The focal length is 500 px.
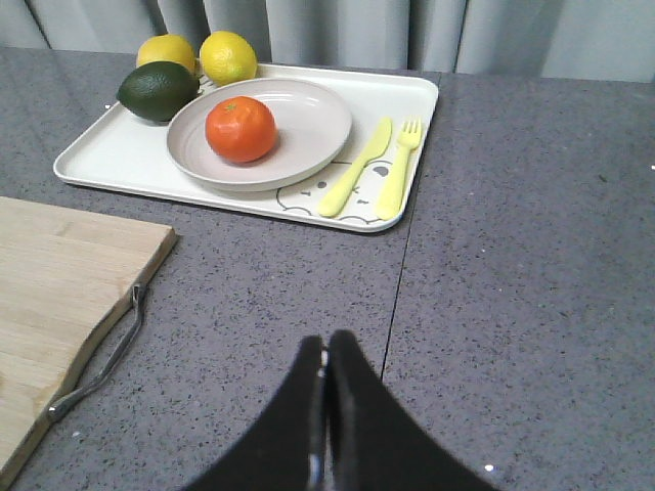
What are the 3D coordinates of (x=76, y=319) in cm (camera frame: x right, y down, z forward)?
(-18.8, 6.5, 38.5)

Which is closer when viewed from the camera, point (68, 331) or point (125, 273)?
point (68, 331)

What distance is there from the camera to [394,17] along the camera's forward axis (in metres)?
0.62

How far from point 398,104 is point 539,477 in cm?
41.6

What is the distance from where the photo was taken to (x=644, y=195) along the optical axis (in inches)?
18.28

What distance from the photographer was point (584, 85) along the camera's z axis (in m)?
0.60

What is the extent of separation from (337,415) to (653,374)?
0.34m

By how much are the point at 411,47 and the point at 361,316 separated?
0.42m

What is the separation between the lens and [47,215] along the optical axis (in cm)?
47.4

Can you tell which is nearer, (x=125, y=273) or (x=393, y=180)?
(x=125, y=273)

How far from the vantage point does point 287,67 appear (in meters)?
0.66

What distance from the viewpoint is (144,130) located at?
58.7cm

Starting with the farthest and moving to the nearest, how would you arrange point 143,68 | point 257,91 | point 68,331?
point 257,91, point 143,68, point 68,331

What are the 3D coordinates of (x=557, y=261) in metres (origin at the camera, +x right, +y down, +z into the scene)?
(0.191, 0.023, 0.417)

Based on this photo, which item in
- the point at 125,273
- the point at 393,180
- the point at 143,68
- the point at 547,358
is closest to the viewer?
the point at 547,358

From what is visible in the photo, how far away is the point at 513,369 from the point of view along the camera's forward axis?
35.1 centimetres

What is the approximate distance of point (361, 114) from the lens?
0.59 meters

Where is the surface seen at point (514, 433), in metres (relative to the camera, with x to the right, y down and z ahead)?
(0.120, 0.126, 0.321)

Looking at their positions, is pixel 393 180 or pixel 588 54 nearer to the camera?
pixel 393 180

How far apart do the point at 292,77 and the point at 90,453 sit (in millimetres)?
488

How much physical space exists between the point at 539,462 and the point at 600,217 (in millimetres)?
237

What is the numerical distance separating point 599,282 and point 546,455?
0.15 meters

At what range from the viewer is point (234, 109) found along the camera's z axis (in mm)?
496
